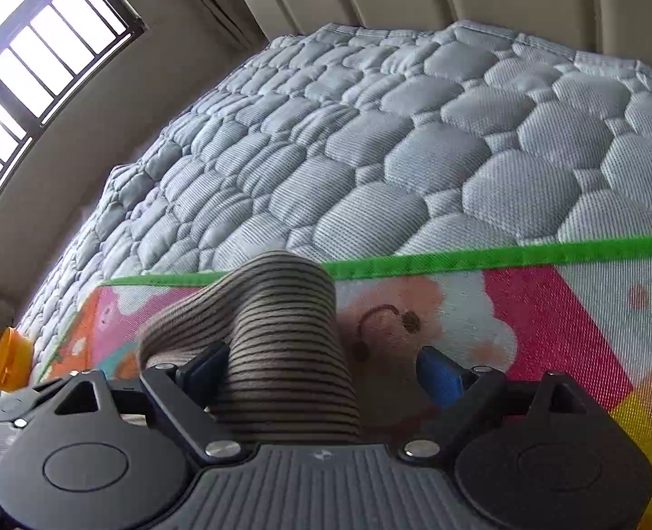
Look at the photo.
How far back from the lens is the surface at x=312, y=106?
13.8 in, roughly.
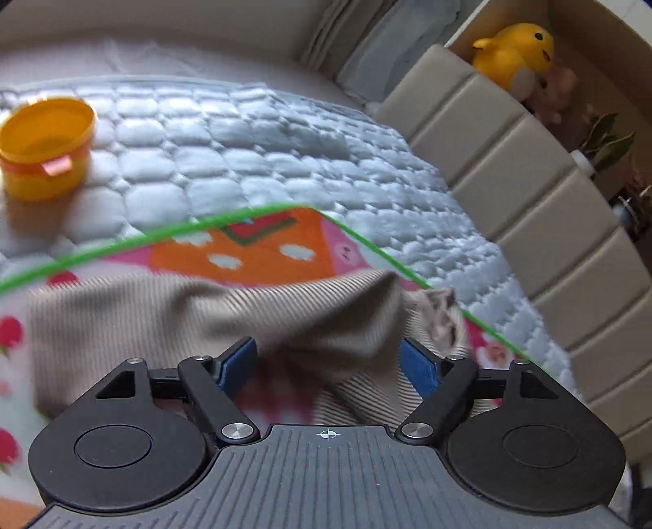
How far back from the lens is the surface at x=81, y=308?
6.3 in, roughly.
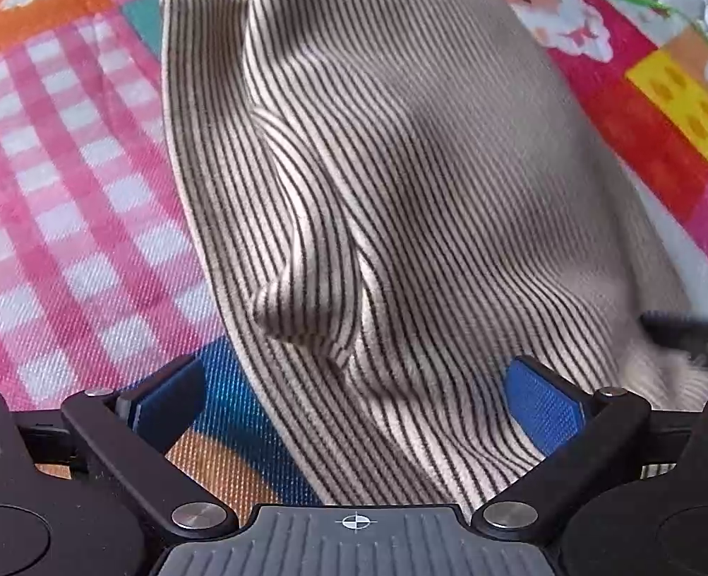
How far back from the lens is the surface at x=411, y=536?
2.5 in, roughly.
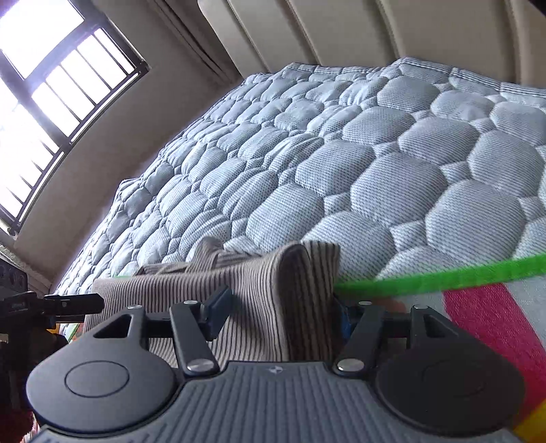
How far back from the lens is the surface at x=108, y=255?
16.4 in, roughly.
